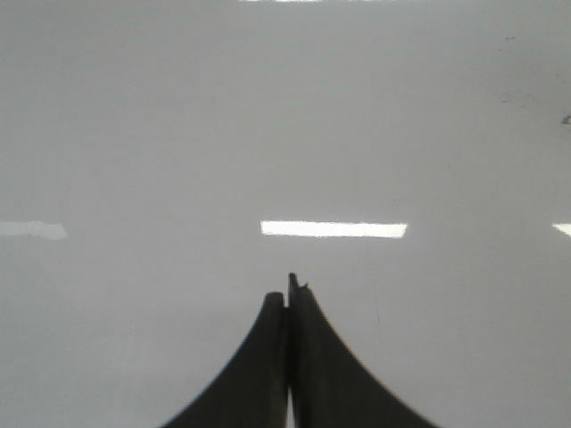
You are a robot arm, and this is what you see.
**Question:** Estimate depth: the point at (526, 321). Answer in inches.
**Answer:** 13.8

**Question:** From the point at (302, 306), how far is the point at (527, 23), in inches?
**Answer:** 15.8

**Question:** Estimate how far the point at (526, 321) lies from the point at (255, 119) in the physical scene. Answer in inches.
**Answer:** 10.9

**Question:** Find the depth of the point at (420, 108). Answer in inches.
**Answer:** 15.0

**Question:** how far is it the point at (148, 129) to the point at (420, 108)
Answer in inches.
**Answer:** 9.4

**Question:** Along the viewing direction, how far away is the point at (148, 129), in inches?
**Answer:** 15.3

